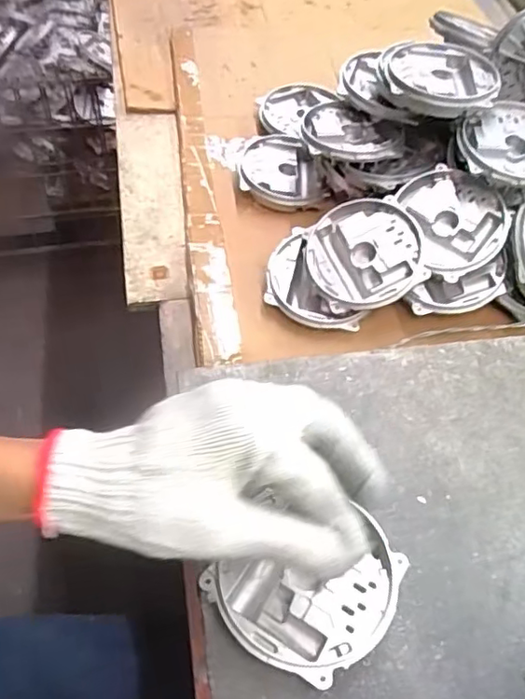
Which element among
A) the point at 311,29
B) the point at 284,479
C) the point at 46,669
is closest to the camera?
the point at 284,479

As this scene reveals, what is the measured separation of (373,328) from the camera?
57.5 centimetres

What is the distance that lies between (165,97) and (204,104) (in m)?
0.05

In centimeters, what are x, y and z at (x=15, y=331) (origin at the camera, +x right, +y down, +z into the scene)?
(-64.5, -4.5, 153.9)

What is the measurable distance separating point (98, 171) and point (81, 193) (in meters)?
0.07

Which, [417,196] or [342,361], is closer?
[342,361]

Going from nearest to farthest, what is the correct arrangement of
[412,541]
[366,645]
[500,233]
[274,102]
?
[366,645] < [412,541] < [500,233] < [274,102]

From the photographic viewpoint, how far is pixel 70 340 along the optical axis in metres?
1.57

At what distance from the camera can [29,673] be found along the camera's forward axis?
1.386ft

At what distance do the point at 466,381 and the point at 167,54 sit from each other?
645 mm

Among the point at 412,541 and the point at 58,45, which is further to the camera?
the point at 58,45

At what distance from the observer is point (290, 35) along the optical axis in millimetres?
891

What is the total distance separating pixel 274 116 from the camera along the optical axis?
760 mm

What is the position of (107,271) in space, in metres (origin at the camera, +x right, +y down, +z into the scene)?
(-0.402, -0.199, 1.545)

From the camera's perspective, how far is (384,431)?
1.414 ft

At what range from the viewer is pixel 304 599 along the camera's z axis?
34.1 cm

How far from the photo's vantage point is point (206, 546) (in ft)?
0.89

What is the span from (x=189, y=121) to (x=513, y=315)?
45.8 centimetres

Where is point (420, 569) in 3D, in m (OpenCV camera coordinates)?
(0.102, 0.143, 0.372)

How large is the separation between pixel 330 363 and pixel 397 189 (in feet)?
0.76

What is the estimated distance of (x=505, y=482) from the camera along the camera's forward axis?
0.41 meters

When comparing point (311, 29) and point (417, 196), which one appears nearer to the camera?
point (417, 196)

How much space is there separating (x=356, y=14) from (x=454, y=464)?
0.83 m
